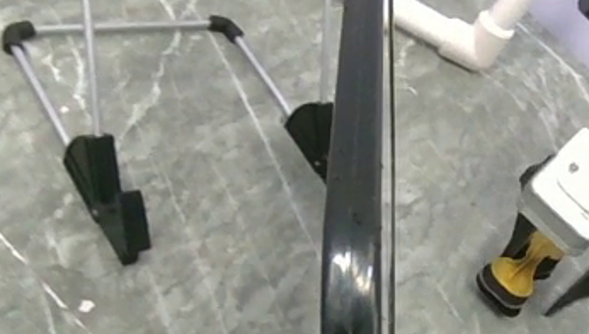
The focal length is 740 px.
How far does the spot at <234, 205> lie from the point of view of this shot? Use a full sentence.
From where the picture was taken, the spot at <234, 205> is about 45.4 centimeters away.
Depth estimate for the spot at <21, 53>, please. Use a full sentence.
From where the picture was taken, the spot at <21, 53> is about 46.2 centimeters away.
Tell me the distance from the viewpoint to the spot at <440, 125>. Use a full sentence.
From the viewpoint of this photo, the spot at <440, 125> is 58.9 centimeters away.
Looking at this photo, what's the depth of the spot at <346, 297>? Use a full sentence.
The camera depth at the spot at <346, 297> is 8.0 centimeters.
